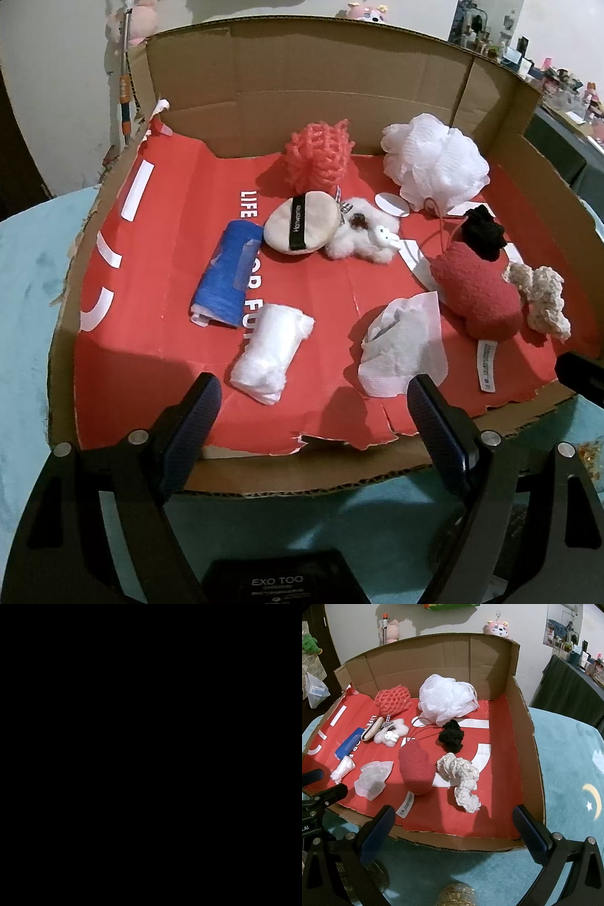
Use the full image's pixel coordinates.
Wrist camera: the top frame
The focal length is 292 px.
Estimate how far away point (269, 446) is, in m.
0.12
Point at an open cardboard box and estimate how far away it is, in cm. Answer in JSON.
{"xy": [342, 101], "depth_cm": 21.1}
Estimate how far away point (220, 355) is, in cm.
15.2
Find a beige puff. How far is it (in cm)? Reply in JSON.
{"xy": [302, 225], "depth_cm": 18.0}
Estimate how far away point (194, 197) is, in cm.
19.7
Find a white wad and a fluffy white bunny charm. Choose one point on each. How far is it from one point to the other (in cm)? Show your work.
White wad: pixel (269, 352), depth ~ 13.6 cm
Fluffy white bunny charm: pixel (364, 236), depth ~ 18.4 cm
Offset in the image plane ~ 8.6 cm
Depth offset = 18.4 - 13.6 = 4.8 cm
Straight-line distance = sqrt(offset in the image plane**2 + depth offset**2) = sqrt(8.6**2 + 4.8**2) = 9.8 cm
